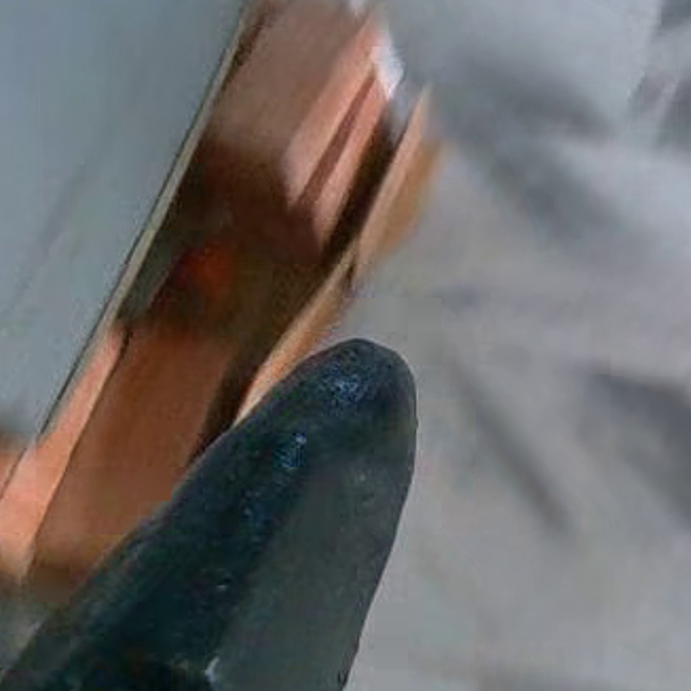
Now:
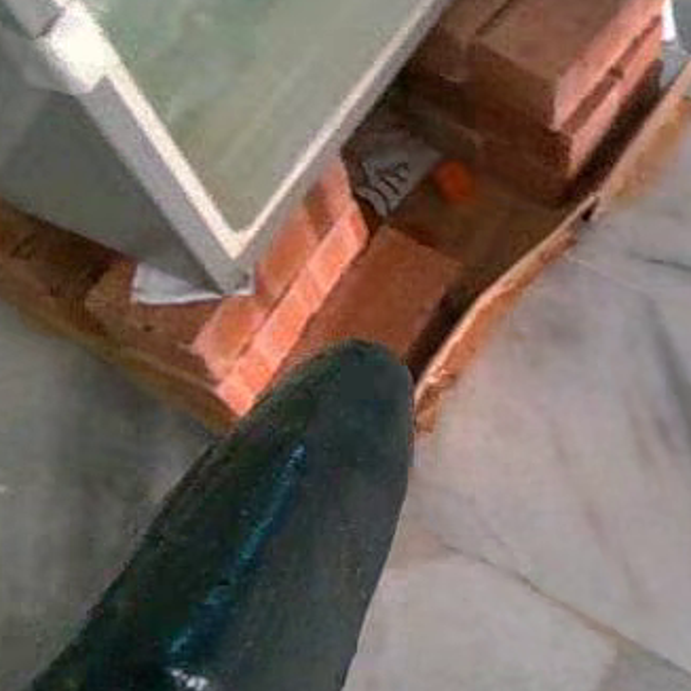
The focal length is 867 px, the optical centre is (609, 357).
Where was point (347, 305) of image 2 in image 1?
[113, 423]
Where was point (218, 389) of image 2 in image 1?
out of view
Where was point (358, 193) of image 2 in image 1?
hidden
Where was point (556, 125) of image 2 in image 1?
[296, 192]
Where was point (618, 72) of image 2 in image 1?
[346, 130]
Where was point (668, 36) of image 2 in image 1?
[390, 87]
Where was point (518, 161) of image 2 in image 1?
[268, 235]
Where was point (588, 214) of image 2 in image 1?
[351, 270]
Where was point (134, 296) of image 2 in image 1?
out of view
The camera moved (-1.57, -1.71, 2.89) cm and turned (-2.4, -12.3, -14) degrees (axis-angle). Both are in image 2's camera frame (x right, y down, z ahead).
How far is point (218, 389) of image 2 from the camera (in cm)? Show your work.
Match in image 1: out of view, so can't triangulate
Depth by eye ≈ 68.8 cm
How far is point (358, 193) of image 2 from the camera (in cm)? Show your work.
Match in image 1: hidden, so can't triangulate
Depth by eye ≈ 91.0 cm
